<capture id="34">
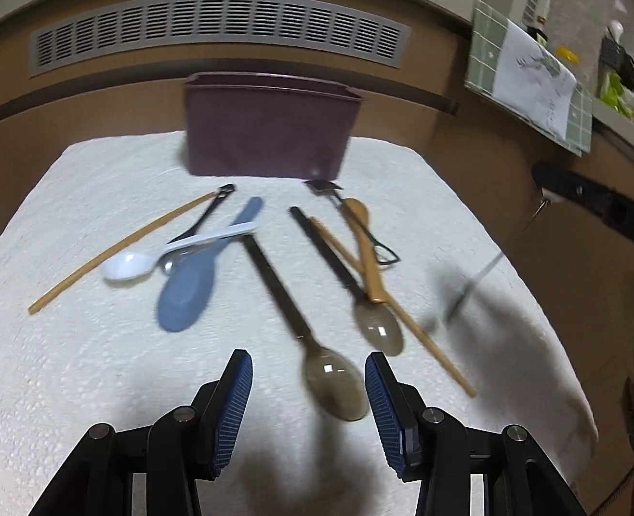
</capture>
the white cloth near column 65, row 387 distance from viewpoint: 12 cm
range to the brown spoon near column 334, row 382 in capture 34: 16 cm
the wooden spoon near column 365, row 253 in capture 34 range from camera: 25 cm
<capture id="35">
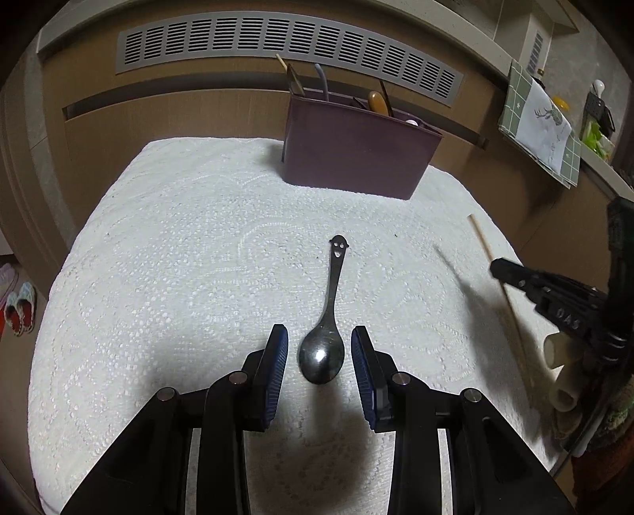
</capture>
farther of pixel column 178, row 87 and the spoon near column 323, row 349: pixel column 178, row 87
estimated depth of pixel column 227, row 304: 16 cm
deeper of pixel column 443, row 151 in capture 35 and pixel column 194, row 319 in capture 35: pixel column 443, row 151 in capture 35
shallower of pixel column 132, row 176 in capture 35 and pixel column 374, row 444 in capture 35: pixel column 374, row 444 in capture 35
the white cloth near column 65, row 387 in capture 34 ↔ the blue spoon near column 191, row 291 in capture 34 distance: 11 cm
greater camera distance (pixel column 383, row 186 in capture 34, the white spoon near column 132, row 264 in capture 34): pixel column 383, row 186 in capture 34
